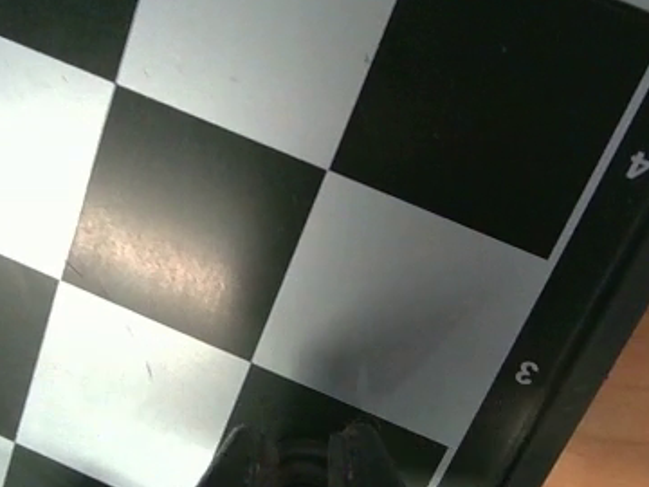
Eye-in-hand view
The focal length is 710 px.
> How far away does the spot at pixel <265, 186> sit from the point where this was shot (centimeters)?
9.7 cm
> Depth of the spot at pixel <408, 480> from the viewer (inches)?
4.3 in
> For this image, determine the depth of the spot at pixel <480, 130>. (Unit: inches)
3.6 in
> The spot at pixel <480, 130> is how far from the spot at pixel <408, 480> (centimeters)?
5.4 cm
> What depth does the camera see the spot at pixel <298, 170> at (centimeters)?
9.6 cm
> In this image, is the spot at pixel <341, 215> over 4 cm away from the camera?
Yes
